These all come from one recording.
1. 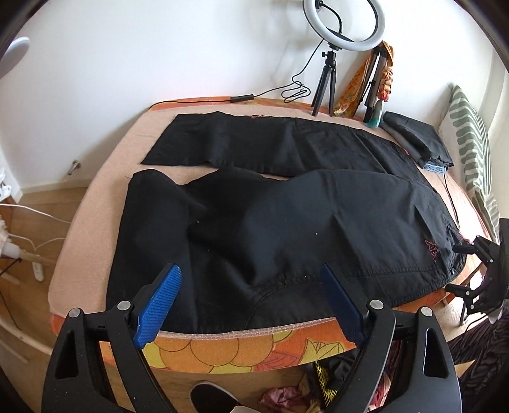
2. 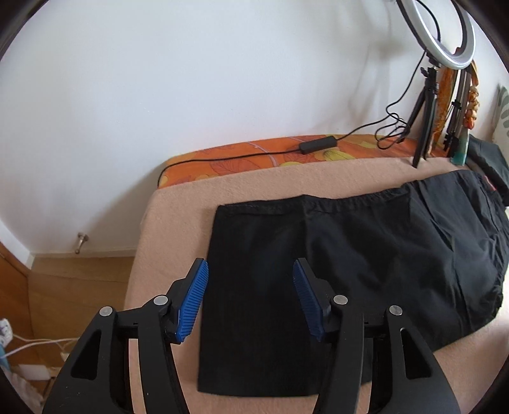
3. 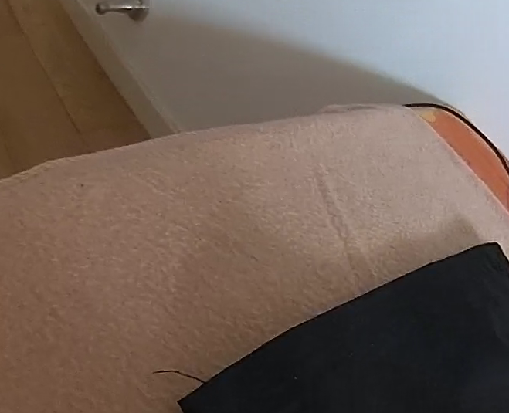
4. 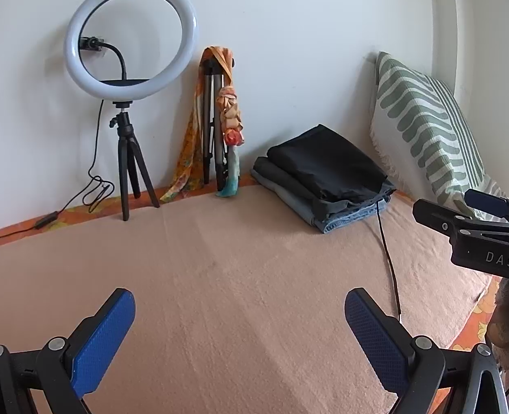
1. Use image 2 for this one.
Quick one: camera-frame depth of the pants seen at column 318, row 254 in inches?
7.5 in
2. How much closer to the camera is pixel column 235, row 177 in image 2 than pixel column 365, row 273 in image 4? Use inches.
2.7 in
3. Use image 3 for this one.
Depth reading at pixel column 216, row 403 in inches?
5.2 in
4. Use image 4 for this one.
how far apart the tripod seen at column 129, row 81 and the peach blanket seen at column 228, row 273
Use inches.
14.8 in
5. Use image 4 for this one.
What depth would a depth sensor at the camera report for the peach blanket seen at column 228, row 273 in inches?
13.9 in
